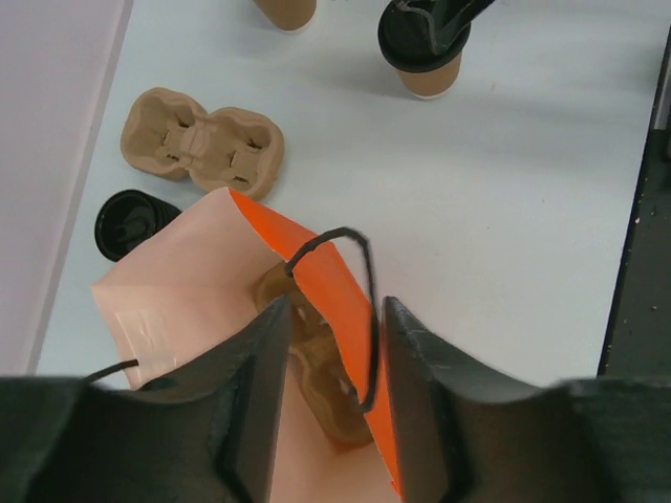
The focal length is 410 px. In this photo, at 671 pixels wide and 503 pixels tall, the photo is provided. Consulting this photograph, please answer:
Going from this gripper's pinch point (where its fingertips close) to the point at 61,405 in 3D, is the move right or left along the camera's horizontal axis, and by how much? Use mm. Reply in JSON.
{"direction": "left", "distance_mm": 21}

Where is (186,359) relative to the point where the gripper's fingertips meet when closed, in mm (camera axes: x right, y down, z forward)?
(-103, 55, 130)

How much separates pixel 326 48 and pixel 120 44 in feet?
1.078

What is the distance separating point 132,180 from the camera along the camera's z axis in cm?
57.9

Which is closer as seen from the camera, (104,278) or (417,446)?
(417,446)

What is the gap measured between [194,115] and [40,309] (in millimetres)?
378

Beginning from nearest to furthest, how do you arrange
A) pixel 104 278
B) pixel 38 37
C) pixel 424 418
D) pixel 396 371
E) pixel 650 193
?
pixel 424 418, pixel 396 371, pixel 104 278, pixel 650 193, pixel 38 37

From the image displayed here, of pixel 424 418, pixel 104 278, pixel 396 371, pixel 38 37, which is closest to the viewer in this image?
pixel 424 418

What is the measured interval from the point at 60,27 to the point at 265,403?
26.21 inches

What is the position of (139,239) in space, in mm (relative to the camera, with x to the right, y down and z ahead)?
(-244, -19, 499)

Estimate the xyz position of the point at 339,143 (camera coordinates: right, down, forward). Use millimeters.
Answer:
(0, -139, 510)

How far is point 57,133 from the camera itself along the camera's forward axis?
0.573m

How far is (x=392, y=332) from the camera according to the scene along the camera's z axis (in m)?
0.117

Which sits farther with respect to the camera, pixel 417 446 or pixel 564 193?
pixel 564 193

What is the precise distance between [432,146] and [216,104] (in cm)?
29.8

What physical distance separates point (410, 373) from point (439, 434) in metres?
0.025

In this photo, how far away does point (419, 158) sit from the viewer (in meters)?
0.485

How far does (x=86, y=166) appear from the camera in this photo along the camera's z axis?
0.607 metres

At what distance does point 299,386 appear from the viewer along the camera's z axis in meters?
0.458

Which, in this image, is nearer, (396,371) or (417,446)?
(417,446)

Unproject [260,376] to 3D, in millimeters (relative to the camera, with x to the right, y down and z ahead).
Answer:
(-18, 28, 93)

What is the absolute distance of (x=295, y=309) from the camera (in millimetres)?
467

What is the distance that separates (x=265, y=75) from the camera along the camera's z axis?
21.41 inches

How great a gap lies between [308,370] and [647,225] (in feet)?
1.277

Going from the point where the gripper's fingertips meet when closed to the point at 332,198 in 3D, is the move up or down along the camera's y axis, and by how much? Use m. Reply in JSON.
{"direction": "up", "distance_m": 0.087}

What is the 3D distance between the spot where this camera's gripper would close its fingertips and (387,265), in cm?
33.8

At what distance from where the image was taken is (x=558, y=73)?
0.458 m
